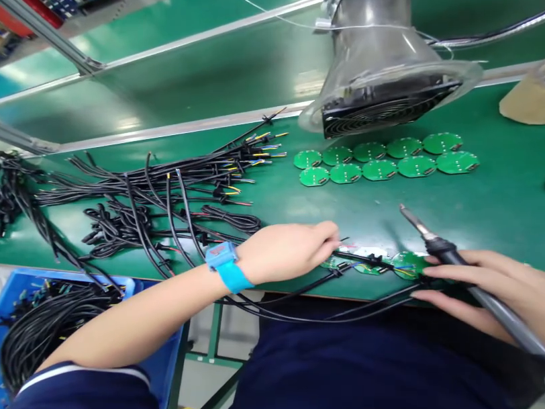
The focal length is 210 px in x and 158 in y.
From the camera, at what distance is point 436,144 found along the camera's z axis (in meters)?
0.311

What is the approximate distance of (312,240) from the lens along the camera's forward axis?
0.667 feet

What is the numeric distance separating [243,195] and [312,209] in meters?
0.115

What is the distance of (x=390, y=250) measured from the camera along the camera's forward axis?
0.854 ft

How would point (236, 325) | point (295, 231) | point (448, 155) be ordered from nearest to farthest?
point (295, 231)
point (448, 155)
point (236, 325)

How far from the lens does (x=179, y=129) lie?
482 mm

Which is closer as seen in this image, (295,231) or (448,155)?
(295,231)

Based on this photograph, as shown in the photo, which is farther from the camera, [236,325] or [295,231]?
[236,325]

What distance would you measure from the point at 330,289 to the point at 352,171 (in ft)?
0.720

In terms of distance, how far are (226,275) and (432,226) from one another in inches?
10.11

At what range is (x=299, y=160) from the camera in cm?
35.6

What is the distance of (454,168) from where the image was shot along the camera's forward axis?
289 mm

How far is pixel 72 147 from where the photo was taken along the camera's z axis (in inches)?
23.06

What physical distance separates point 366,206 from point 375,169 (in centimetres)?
7.4

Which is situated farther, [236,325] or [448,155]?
[236,325]

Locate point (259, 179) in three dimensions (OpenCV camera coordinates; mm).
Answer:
(-22, -54, 361)

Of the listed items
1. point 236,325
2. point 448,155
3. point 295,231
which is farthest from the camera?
point 236,325

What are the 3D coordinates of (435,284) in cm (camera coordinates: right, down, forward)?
(17.0, 11.0, 21.8)

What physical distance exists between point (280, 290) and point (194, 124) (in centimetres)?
46.4

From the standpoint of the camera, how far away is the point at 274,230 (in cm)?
21.2

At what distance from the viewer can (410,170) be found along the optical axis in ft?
0.990

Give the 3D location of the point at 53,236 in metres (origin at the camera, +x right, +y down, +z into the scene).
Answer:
(-0.463, 0.091, 0.425)

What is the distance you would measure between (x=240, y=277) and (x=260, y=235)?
0.058 metres
